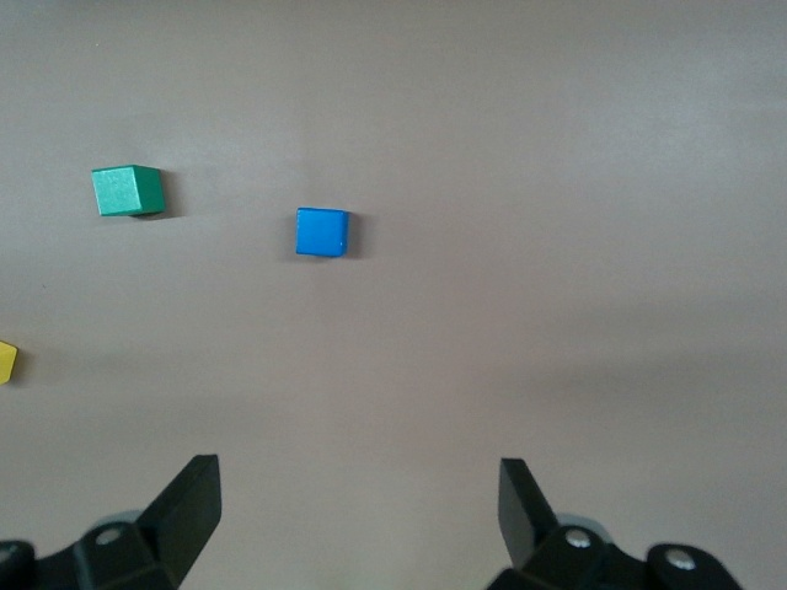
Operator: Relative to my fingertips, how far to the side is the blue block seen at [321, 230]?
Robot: My estimate is 6.5cm left.
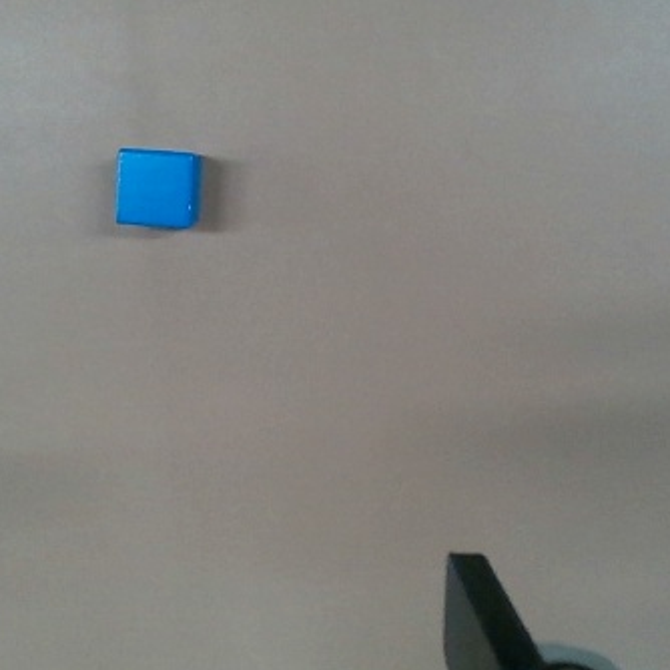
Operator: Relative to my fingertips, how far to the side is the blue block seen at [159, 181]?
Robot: My estimate is 6.3cm left.
